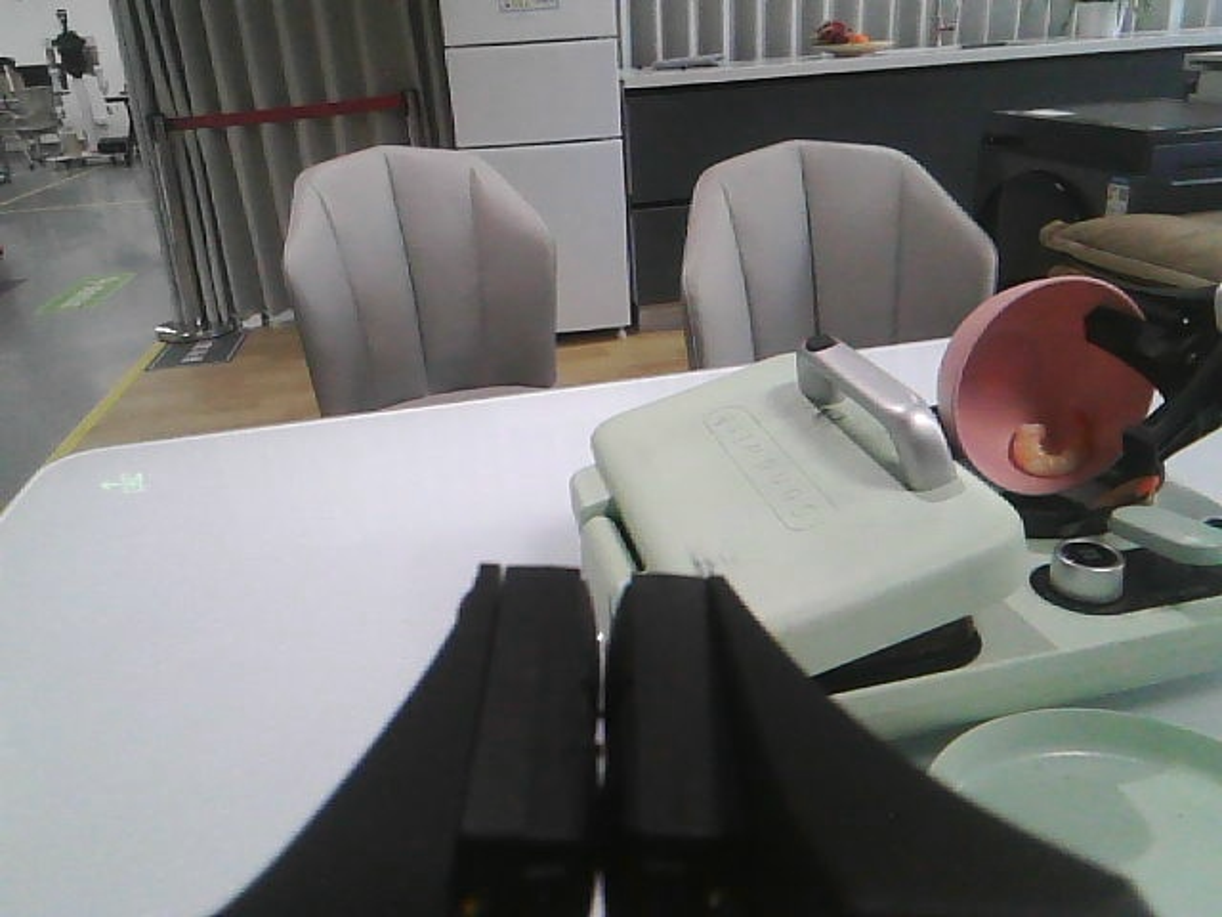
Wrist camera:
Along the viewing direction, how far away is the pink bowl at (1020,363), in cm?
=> 56.5
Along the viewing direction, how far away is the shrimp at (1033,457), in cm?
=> 55.8
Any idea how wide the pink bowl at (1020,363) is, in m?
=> 0.116
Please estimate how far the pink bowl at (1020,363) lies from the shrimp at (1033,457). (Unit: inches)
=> 2.2
